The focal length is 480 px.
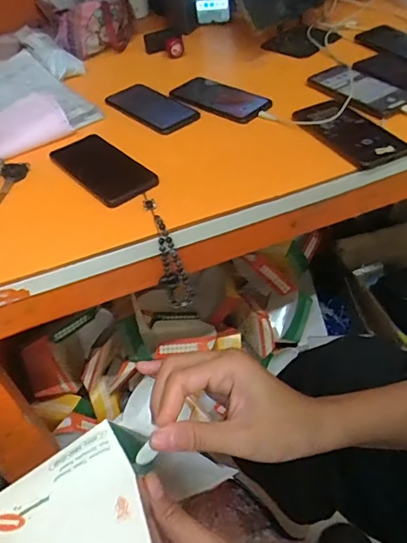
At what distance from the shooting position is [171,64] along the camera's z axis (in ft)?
2.99

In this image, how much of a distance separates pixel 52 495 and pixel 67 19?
839 mm

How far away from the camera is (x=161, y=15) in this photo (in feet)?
3.35

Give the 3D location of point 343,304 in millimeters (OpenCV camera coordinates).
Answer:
(322, 76, 1091)

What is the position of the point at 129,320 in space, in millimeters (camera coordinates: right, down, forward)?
(-137, 92, 907)

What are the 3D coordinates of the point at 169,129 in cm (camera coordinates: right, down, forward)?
(-5.0, -21.4, 70.9)

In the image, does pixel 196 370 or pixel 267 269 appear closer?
pixel 196 370

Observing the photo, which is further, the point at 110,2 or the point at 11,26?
the point at 11,26

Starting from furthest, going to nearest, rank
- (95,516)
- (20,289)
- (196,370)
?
(20,289) → (196,370) → (95,516)

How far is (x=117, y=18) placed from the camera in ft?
2.94

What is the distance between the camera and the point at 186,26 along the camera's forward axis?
1031 mm

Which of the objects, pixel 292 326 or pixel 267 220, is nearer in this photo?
pixel 267 220

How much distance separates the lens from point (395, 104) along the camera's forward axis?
2.180 ft

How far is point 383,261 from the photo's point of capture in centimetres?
117.2

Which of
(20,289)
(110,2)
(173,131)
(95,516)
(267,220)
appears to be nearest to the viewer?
(95,516)

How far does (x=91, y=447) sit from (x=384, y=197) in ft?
1.64

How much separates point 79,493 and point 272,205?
388mm

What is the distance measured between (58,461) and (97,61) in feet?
2.69

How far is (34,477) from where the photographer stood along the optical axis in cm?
31.2

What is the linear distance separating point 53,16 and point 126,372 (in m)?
0.70

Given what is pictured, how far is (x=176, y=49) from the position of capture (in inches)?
34.97

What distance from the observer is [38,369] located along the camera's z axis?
35.21 inches

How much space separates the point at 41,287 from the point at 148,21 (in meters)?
0.75
